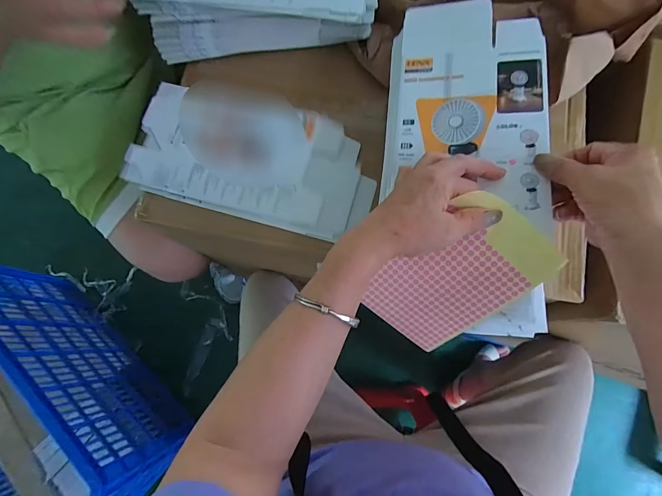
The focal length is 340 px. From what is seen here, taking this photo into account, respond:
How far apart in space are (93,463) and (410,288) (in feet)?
2.315

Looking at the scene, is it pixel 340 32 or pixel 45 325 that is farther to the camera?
pixel 45 325

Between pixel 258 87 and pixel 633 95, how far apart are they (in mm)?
509

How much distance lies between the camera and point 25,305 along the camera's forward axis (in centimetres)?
87.9

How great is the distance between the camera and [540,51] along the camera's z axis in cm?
35.4

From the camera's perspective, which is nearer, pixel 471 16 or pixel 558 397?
pixel 471 16

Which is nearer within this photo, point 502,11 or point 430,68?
point 430,68

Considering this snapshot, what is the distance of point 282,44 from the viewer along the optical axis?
1.577 ft

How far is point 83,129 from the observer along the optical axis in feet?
1.828

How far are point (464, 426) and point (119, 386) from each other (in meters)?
0.854

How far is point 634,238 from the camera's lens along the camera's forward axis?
244 millimetres

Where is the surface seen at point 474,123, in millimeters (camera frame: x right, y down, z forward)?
(148, -128, 352)

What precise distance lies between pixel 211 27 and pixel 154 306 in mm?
1062

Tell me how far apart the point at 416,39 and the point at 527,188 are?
0.218 meters

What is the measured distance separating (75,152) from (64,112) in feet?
0.201

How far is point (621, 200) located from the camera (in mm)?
249

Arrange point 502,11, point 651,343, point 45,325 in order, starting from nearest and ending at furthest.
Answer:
point 651,343 < point 502,11 < point 45,325

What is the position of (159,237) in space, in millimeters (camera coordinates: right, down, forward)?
(-316, -19, 629)

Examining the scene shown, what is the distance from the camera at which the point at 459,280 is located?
1.066 ft

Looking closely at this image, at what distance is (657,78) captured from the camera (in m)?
0.447

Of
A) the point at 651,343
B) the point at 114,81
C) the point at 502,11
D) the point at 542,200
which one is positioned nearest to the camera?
the point at 651,343

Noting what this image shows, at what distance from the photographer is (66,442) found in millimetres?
632

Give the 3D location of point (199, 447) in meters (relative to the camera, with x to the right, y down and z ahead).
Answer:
(-0.099, 0.150, 0.257)
